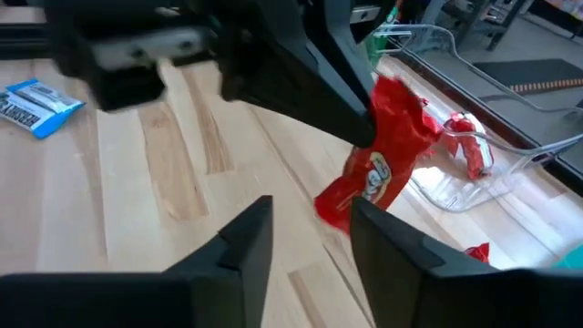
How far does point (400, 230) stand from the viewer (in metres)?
0.08

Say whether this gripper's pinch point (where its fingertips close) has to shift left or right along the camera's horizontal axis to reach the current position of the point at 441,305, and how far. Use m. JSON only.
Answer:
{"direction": "right", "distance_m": 0.017}

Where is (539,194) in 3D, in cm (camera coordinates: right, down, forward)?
(31.7, 4.1, 37.5)

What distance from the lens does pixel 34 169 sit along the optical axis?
0.936ft

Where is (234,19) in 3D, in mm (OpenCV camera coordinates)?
(-22, -56, 116)

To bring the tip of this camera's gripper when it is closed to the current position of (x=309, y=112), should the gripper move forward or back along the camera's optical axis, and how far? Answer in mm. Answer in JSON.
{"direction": "forward", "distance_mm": 26}

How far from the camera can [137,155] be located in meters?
0.32

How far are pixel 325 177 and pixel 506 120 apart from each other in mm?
329

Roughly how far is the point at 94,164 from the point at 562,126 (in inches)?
119.64

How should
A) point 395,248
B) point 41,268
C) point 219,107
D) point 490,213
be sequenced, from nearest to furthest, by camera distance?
point 395,248, point 41,268, point 490,213, point 219,107

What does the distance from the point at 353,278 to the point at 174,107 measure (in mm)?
296

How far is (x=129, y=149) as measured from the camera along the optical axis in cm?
32.2

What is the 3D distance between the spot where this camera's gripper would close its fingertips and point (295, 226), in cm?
18.3

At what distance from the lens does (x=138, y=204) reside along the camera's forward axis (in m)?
0.28

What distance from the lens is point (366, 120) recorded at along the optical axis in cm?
12.2

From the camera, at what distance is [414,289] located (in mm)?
63

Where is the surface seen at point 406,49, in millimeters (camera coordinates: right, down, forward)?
(230, -223, 587)

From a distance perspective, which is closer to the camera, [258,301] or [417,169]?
[258,301]

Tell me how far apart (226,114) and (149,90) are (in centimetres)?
25.3

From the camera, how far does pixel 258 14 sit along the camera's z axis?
11.7 cm

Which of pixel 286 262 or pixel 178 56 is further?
pixel 286 262

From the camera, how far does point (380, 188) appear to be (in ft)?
0.43

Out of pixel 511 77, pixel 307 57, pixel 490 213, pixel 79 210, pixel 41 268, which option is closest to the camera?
pixel 307 57

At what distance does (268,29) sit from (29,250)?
25.9 centimetres

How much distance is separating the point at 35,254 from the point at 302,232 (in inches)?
8.56

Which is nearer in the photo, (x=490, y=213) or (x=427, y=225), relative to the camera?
(x=427, y=225)

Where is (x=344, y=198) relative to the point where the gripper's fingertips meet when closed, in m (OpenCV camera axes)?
(0.015, -0.001, 0.033)
